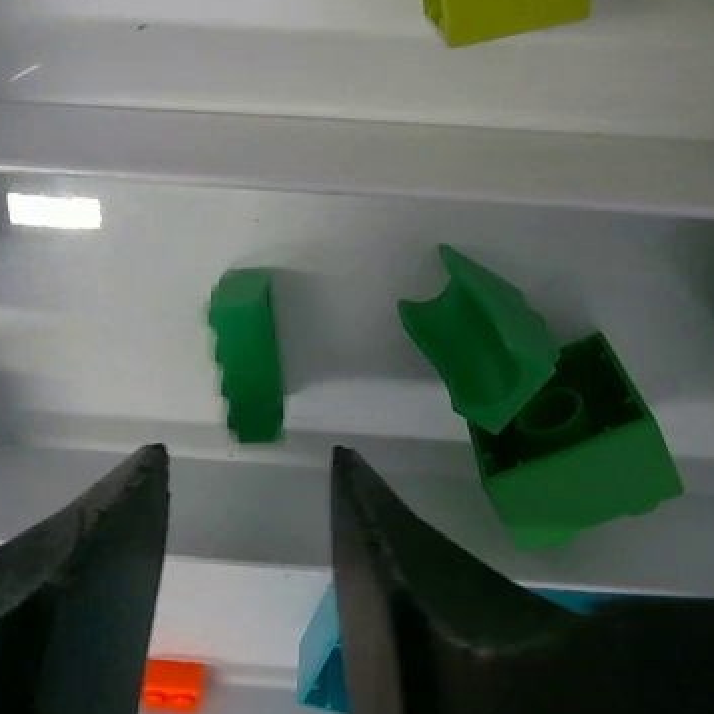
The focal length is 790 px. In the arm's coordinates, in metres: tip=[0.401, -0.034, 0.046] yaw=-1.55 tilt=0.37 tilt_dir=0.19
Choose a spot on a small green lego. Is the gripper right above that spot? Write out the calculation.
Small green lego: at (247, 351)
Spot straight below the gripper: (253, 424)
Error right in the image ≈ -0.002 m
Error up in the image ≈ 0.018 m
Image right, in the arm's axes = (cos(yaw), sin(yaw)) = (cos(-1.55), sin(-1.55)) = (0.021, -1.000)
Image up, in the arm's axes = (-sin(yaw), cos(yaw)) = (1.000, 0.021)
Move = error right × image right + error up × image up = -0.002 × (0.021, -1.000) + 0.018 × (1.000, 0.021) = (0.018, 0.002) m
New position = tip + move = (0.401, -0.034) + (0.018, 0.002) = (0.419, -0.032) m
Distance to move = √(0.018² + 0.002²) = 0.018 m
Lined up (within 0.02 m)? 0.018 < 0.02, so yes
